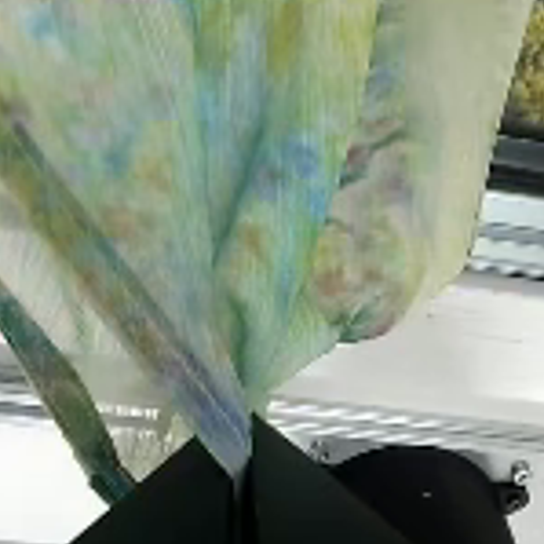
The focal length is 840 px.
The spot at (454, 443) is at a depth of forty-three centimetres.
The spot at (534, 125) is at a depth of thirty-six centimetres.
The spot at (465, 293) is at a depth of thirty-nine centimetres.
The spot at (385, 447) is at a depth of forty-three centimetres.
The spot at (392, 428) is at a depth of forty-two centimetres.
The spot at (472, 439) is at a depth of forty-two centimetres.
